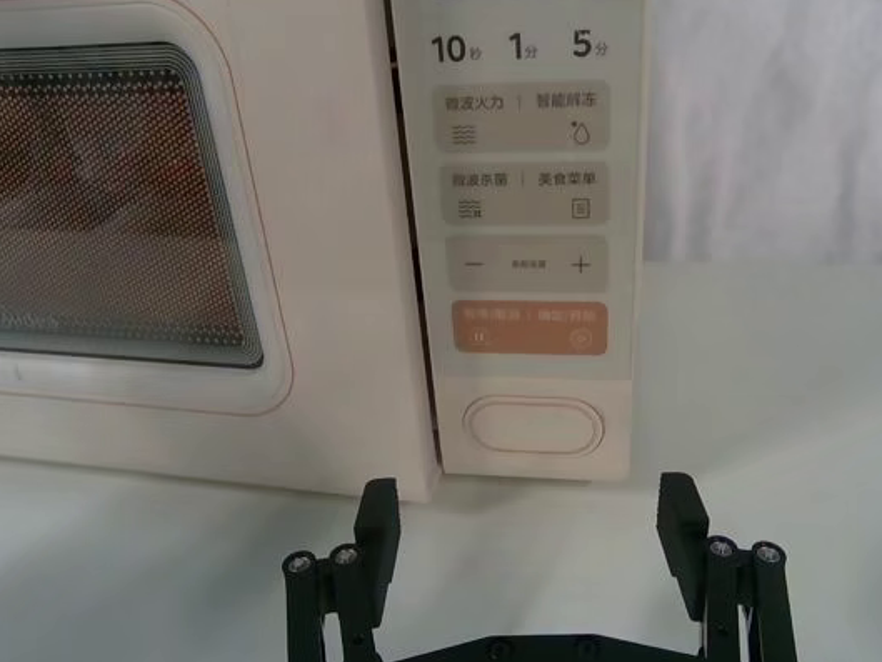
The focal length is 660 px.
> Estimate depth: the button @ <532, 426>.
About 26.7 cm from the camera.
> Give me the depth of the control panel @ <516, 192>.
The camera is 22.6 cm from the control panel @ <516, 192>.
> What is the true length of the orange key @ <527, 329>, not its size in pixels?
It's 5.9 cm long.
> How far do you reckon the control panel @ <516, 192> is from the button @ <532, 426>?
Best guess: 9.9 cm.
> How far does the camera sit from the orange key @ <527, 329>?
Close to 24.7 cm.
